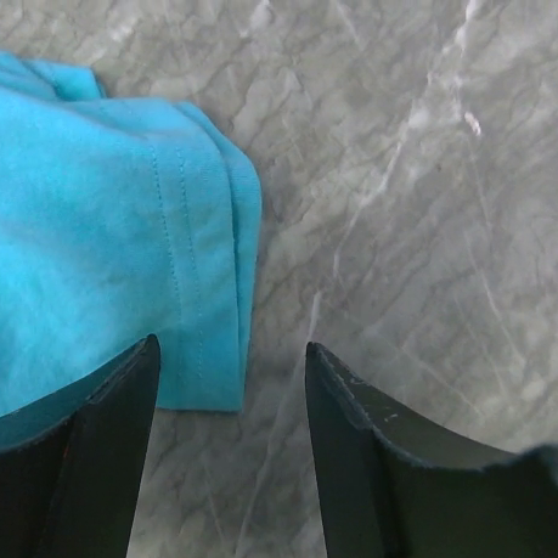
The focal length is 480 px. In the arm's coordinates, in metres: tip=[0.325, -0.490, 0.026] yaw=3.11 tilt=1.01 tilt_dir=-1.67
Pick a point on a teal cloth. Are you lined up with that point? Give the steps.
Teal cloth: pixel (52, 221)
Spot straight below the gripper: (231, 351)
Error right in the image ≈ -0.048 m
Error up in the image ≈ 0.032 m
Image right, in the arm's axes = (cos(yaw), sin(yaw)) = (cos(3.11), sin(3.11)) = (-1.000, 0.032)
Image up, in the arm's axes = (-sin(yaw), cos(yaw)) = (-0.032, -1.000)
Move = error right × image right + error up × image up = -0.048 × (-1.000, 0.032) + 0.032 × (-0.032, -1.000) = (0.047, -0.034) m
Goal = tip + move = (0.325, -0.490) + (0.047, -0.034) = (0.372, -0.524) m
Length of the move = √(0.047² + (-0.034)²) = 0.058 m
Lined up (within 0.02 m)? 0.058 ≥ 0.02, so no
